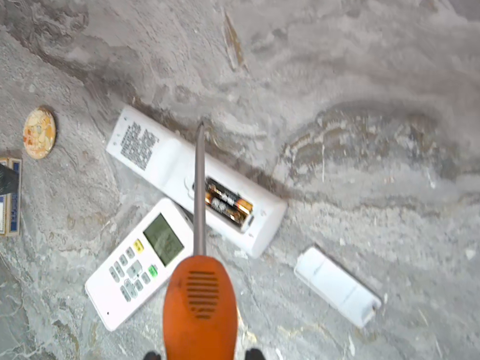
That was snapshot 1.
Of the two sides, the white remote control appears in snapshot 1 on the left.
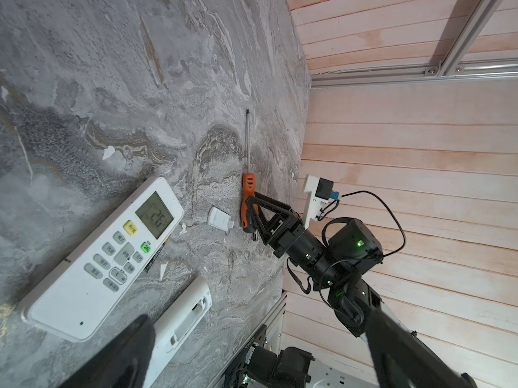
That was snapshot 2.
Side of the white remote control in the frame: left.
